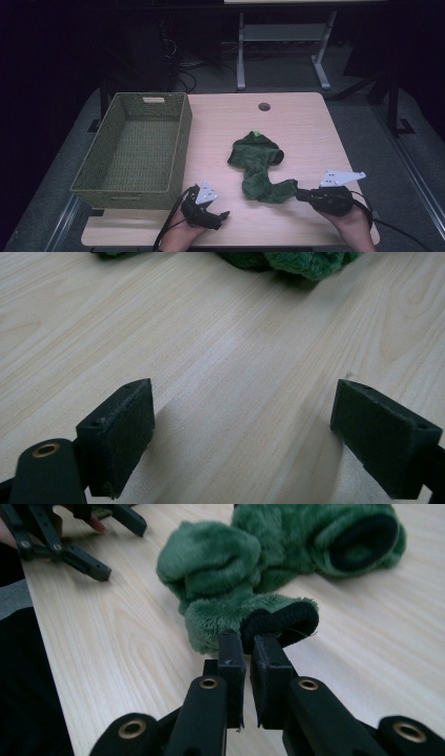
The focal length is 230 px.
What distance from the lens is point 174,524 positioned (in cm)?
29.8

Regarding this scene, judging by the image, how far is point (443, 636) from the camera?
0.17m

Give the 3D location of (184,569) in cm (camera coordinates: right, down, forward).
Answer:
(-2.8, -4.4, 16.8)

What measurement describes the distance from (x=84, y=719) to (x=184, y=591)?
0.395 ft

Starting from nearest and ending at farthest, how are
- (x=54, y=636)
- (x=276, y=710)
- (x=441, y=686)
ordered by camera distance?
1. (x=276, y=710)
2. (x=441, y=686)
3. (x=54, y=636)

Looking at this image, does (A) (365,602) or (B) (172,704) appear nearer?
(B) (172,704)

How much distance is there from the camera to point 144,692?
0.17m

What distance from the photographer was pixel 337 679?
0.16m

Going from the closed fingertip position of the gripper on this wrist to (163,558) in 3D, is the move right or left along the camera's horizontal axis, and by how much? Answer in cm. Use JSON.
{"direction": "left", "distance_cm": 5.4}

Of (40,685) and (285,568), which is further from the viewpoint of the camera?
(40,685)

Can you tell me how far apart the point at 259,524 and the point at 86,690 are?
0.628 ft

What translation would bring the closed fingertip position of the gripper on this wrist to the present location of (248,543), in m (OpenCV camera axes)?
(0.010, -0.071, 0.056)

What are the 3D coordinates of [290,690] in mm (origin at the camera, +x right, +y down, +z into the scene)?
(20, 18, 67)

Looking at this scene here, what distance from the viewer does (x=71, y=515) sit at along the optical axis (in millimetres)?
351

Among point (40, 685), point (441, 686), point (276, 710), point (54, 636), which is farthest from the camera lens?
point (40, 685)

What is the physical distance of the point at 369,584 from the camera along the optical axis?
0.666 ft

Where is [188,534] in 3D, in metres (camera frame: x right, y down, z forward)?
(-0.025, -0.071, 0.171)

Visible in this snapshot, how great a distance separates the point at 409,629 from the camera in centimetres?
17.3

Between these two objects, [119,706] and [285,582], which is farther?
[285,582]

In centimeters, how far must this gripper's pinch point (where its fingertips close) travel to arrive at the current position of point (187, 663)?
7.8

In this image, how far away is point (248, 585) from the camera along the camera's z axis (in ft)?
0.58

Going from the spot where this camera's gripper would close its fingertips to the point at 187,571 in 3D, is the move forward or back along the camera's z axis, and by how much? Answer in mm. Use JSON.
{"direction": "forward", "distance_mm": 56}

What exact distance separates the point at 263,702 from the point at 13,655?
36.7 cm

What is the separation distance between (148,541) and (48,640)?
0.518 feet

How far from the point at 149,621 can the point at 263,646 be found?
0.15m

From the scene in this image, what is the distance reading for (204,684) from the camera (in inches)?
2.75

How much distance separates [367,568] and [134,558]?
0.24 metres
